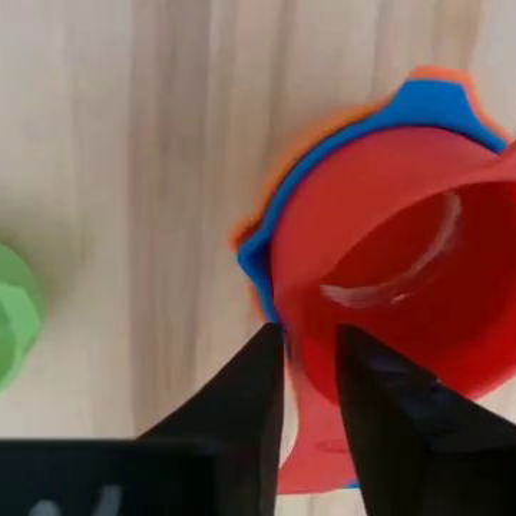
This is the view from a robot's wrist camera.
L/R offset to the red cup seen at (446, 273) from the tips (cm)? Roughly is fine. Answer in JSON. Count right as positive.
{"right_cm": 5}
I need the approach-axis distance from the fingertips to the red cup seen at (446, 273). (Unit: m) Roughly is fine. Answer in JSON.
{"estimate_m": 0.04}
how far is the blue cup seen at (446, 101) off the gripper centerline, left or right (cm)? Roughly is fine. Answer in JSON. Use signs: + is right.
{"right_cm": 3}
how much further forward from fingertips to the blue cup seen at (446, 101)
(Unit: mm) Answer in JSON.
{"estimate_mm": 21}
